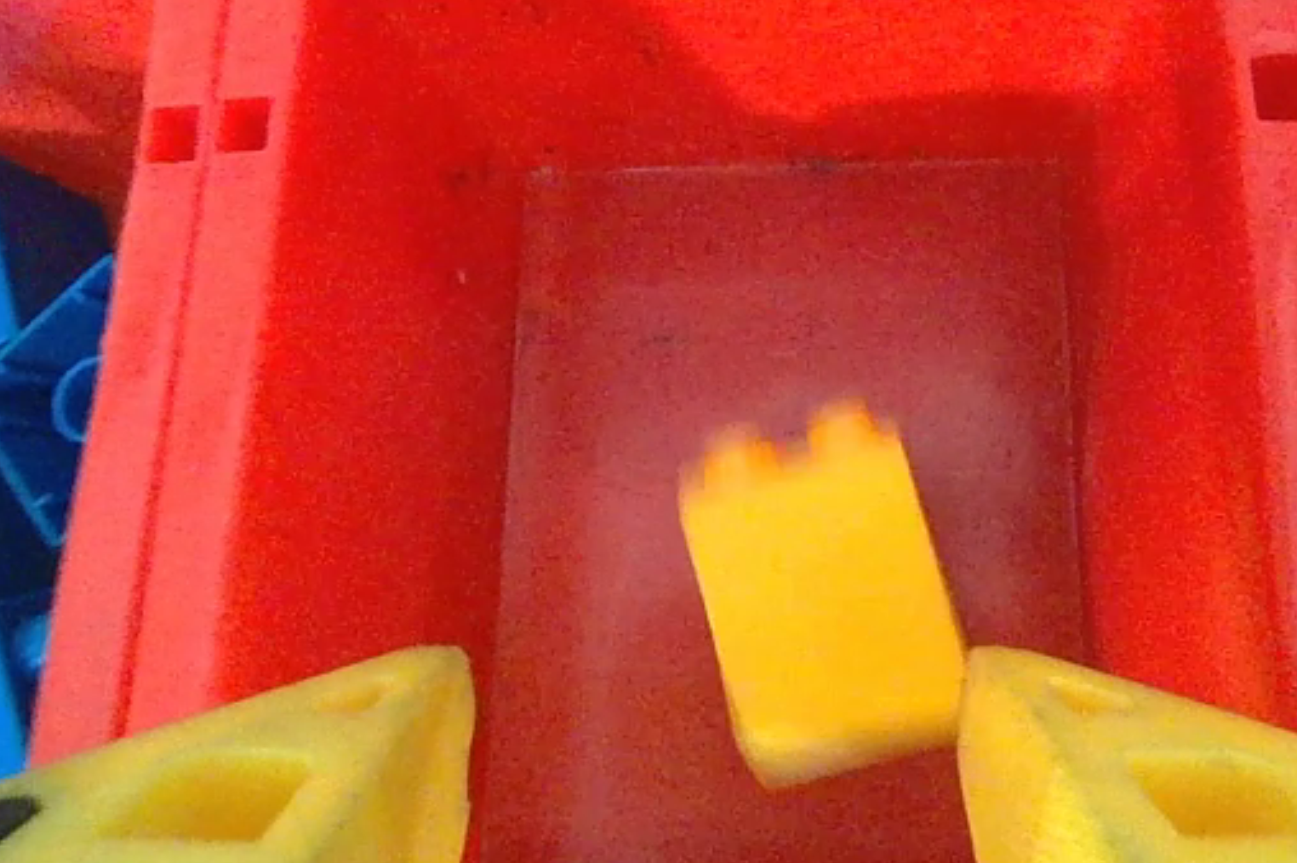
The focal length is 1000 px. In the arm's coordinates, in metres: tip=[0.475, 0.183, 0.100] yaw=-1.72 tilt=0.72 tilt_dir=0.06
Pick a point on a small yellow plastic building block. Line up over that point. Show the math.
Small yellow plastic building block: at (820, 598)
Going straight down, the gripper lands at: (761, 668)
Gap right in the image: about 0.008 m
Gap up in the image: about 0.008 m
Image right, in the arm's axes = (cos(yaw), sin(yaw)) = (cos(-1.72), sin(-1.72)) = (-0.149, -0.989)
Image up, in the arm's axes = (-sin(yaw), cos(yaw)) = (0.989, -0.149)
Move = gap right * image right + gap up * image up = 0.008 * (-0.149, -0.989) + 0.008 * (0.989, -0.149) = (0.007, -0.009) m
Target = tip + move = (0.475, 0.183) + (0.007, -0.009) = (0.482, 0.174) m
Distance to move = sqrt(0.007^2 + (-0.009)^2) = 0.011 m
Lined up before moving (within 0.02 m)? 0.011 < 0.02, so yes
